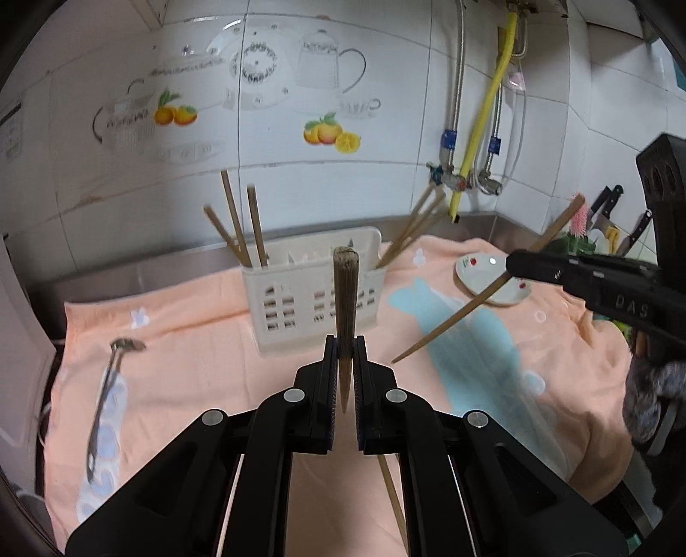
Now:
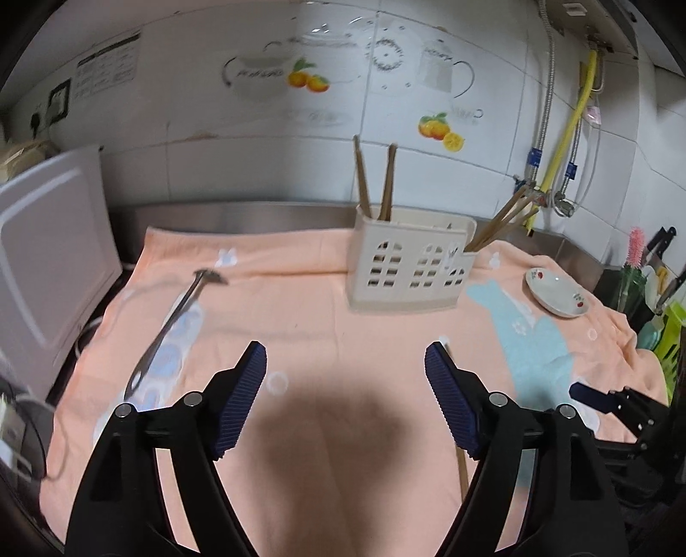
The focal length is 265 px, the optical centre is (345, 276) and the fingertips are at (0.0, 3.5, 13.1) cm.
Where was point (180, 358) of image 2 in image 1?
[115, 438]
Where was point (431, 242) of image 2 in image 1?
[322, 275]
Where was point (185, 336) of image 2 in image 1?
[115, 413]
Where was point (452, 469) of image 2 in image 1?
[385, 508]
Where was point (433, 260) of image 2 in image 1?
[332, 290]
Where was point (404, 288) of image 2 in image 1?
[309, 324]
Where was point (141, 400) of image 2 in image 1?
[99, 481]
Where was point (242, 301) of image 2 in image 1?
[159, 365]
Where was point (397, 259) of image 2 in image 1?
[290, 300]
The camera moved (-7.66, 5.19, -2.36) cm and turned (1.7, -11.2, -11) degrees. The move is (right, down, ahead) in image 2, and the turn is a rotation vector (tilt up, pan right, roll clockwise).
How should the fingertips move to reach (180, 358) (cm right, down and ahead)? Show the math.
In image 1: (115, 438)
Lens distortion: too large to triangulate
Depth ≈ 24.6 cm
Right of the camera ≈ -18.7 cm
Down from the camera ≈ 9.3 cm
From the fingertips = (right, down, depth) − fingertips = (-18.7, 9.3, 24.6) − (0.0, 3.5, 13.1) = (-18.7, 5.8, 11.5) cm
If I closed now, would that point be between the fingertips? no
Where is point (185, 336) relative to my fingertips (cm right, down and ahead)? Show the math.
In image 1: (115, 413)
Lens distortion: too large to triangulate
Depth ≈ 27.2 cm
Right of the camera ≈ -19.4 cm
Down from the camera ≈ 7.2 cm
From the fingertips = (right, down, depth) − fingertips = (-19.4, 7.2, 27.2) − (0.0, 3.5, 13.1) = (-19.4, 3.7, 14.1) cm
If I closed now, would that point be between the fingertips? no
